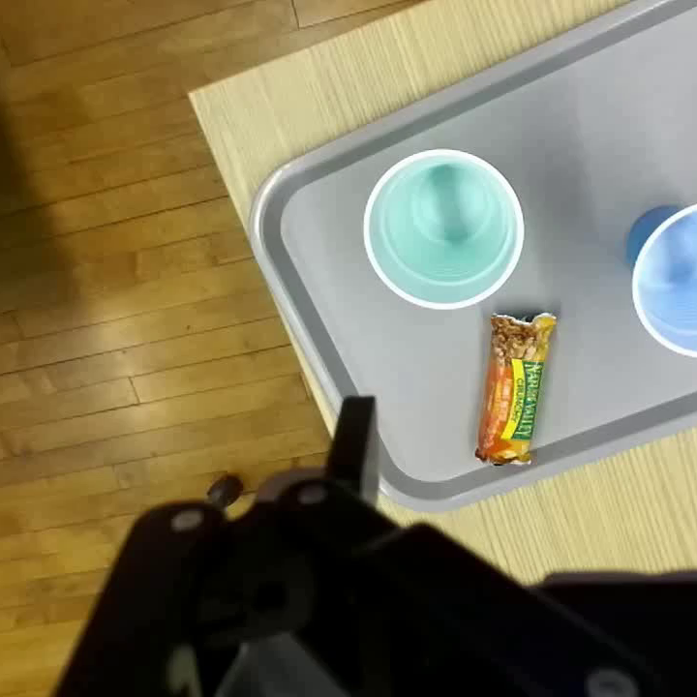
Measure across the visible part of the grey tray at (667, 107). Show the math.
True size: about 30.3 cm
Edge pixels: (508, 60), (644, 442)
Apparent size = sqrt((644 - 508)^2 + (442 - 60)^2) = 405 px
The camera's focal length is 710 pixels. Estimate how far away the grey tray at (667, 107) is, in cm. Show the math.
Distance = focal length * true size / apparent size = 710 * 30.3 / 405 = 53.1 cm
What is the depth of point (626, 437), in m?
0.56
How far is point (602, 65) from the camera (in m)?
0.48
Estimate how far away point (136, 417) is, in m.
1.42
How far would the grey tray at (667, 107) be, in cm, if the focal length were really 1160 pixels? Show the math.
Distance = focal length * true size / apparent size = 1160 * 30.3 / 405 = 86.8 cm
